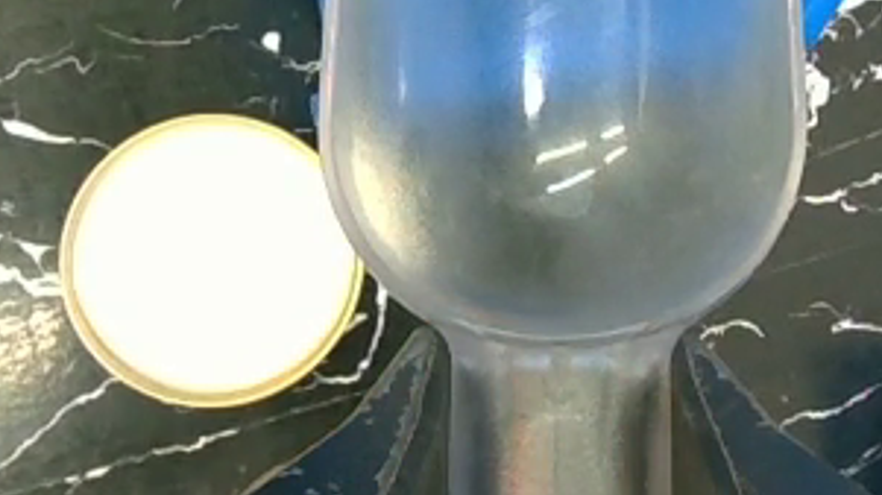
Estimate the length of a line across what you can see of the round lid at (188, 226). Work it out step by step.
Real size ~ 8.5 cm
Endpoints: (151, 130), (256, 397)
Size in the image = sqrt((256 - 151)**2 + (397 - 130)**2) = 287 px
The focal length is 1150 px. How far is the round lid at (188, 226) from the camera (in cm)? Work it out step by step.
Distance = focal length * real size / size in the image = 1150 * 8.5 / 287 = 34.1 cm
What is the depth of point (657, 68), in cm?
13.9
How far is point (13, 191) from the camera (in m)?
0.32
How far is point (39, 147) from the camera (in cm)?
32.7
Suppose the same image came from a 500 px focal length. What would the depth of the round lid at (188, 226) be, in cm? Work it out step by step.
Distance = focal length * real size / size in the image = 500 * 8.5 / 287 = 14.8 cm
